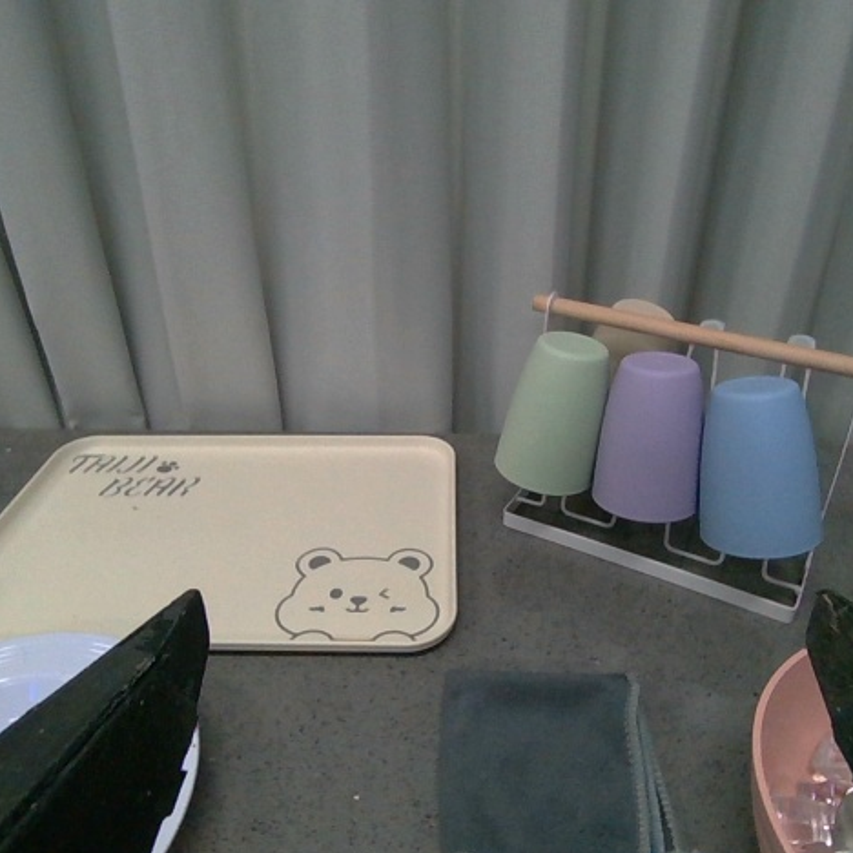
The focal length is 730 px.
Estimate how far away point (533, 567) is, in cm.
56.5
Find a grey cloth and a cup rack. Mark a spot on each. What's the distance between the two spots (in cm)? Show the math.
Grey cloth: pixel (551, 768), depth ≈ 40.2 cm
Cup rack: pixel (653, 560), depth ≈ 55.4 cm
Difference across the image ≈ 13.7 cm
Depth difference = 55.4 − 40.2 = 15.2 cm
Distance = √(difference across the image² + depth difference²) = √(13.7² + 15.2²) = 20.5 cm
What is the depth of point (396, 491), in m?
0.654
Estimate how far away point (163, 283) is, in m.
0.660
